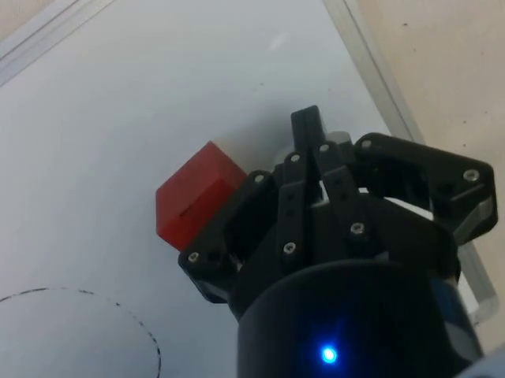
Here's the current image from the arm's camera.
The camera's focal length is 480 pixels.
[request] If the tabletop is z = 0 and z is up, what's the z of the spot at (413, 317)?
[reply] Its height is 202 millimeters.
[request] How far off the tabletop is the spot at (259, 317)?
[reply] Its height is 184 millimeters.
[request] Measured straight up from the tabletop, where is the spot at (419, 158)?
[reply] It's 134 millimeters up.
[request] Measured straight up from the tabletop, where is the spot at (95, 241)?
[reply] It's 0 millimeters up.
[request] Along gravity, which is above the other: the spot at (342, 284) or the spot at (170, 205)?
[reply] The spot at (342, 284) is higher.
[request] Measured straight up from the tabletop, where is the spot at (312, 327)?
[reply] Its height is 197 millimeters.
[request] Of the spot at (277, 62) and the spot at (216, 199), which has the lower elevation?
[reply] The spot at (277, 62) is lower.
